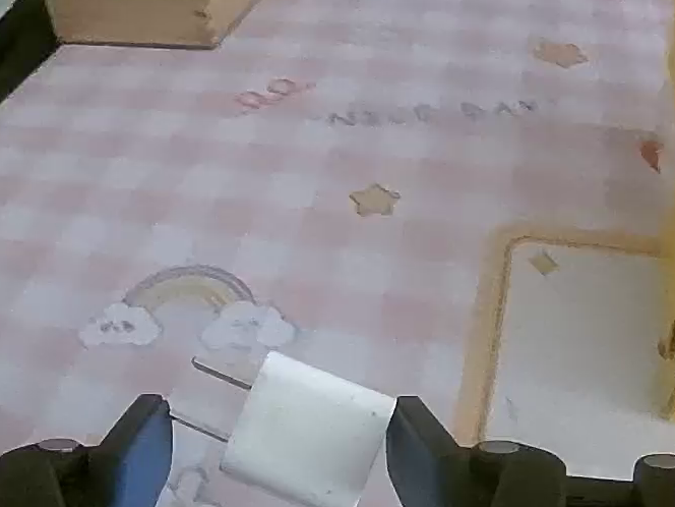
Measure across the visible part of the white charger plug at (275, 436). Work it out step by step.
Actual span ≈ 2.4 cm
Opposite edges: (257, 486), (304, 363)
Apparent span = √((304 − 257)² + (486 − 363)²) = 132 px
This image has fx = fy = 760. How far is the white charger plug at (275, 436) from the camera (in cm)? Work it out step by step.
Depth = focal length × actual span ÷ apparent span = 760 × 2.4 ÷ 132 = 13.8 cm
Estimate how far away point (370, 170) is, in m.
0.425
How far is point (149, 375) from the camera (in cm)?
33.7
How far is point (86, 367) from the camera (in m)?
0.345
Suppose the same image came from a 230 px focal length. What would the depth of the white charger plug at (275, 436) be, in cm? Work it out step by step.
Depth = focal length × actual span ÷ apparent span = 230 × 2.4 ÷ 132 = 4.2 cm
